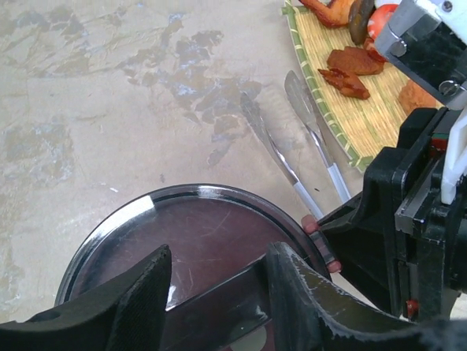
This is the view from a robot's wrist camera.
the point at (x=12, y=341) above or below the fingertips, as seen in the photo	Below
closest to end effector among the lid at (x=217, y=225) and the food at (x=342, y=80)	The lid
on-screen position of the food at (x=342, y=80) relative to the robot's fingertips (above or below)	Above
